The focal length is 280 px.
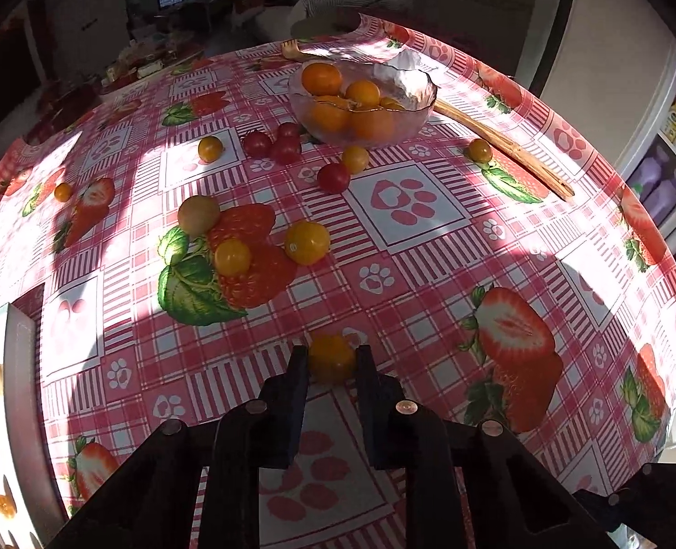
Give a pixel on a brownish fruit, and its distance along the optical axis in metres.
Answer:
(199, 215), 0.148 metres

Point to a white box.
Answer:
(16,380)

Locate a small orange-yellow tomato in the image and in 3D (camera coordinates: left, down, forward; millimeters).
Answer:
(332, 362), at (2, 35, 109)

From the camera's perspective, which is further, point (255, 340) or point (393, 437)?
point (255, 340)

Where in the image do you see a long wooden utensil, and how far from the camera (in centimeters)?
(507, 146), 22.2 centimeters

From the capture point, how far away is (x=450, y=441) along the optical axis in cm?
6.3

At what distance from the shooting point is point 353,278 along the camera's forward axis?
15.0 centimetres

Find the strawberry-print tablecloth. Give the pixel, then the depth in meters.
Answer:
(420, 289), 0.149 meters

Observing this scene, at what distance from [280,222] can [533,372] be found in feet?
0.577

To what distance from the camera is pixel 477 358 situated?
12.9 cm

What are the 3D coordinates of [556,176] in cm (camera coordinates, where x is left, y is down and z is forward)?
(-22.2, -10.1, 20.8)

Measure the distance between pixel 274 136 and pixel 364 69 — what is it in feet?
0.381

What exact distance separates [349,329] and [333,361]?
2.9 cm

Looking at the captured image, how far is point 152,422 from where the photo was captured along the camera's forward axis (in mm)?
104

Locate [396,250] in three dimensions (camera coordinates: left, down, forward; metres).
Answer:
(-0.034, -0.014, 0.161)

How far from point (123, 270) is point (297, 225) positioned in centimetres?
12.4

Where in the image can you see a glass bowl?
[416,85]

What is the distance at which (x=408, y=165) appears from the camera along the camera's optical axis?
0.667ft

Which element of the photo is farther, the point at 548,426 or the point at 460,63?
the point at 460,63

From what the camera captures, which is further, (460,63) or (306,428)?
(460,63)

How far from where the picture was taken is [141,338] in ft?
0.413

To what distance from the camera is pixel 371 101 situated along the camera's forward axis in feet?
0.718

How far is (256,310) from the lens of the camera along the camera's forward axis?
139mm
